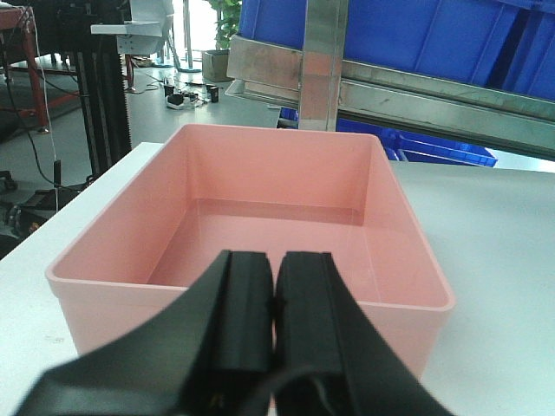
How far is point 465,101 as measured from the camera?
0.72m

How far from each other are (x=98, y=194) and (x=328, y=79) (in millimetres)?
382

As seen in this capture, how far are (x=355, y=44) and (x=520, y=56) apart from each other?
27.9 centimetres

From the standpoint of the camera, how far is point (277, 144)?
1.686ft

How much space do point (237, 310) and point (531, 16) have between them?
79.6 centimetres

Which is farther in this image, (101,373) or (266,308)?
(266,308)

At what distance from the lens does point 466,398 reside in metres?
0.31

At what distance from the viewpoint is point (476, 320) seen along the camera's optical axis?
38.2 cm

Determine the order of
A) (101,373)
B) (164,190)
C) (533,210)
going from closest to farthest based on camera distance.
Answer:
(101,373), (164,190), (533,210)

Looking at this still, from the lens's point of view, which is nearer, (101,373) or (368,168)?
(101,373)

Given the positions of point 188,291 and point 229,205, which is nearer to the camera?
point 188,291

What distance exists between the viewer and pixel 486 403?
304 millimetres

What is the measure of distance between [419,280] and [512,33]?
592 millimetres

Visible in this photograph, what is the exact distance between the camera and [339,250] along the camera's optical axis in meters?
0.46

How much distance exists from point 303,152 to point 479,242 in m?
0.23

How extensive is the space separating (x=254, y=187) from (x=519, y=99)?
48.7 cm

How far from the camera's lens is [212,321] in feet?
0.26

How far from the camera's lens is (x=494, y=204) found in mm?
599

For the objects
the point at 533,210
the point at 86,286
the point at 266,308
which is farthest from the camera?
the point at 533,210

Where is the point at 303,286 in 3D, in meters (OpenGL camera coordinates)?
(0.008, -0.021, -0.093)

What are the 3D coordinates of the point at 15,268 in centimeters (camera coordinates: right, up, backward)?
(-23.7, -7.6, -40.6)

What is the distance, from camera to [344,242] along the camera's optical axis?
18.65 inches

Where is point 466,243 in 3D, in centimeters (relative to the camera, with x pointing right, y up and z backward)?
(23.1, -6.4, -50.1)
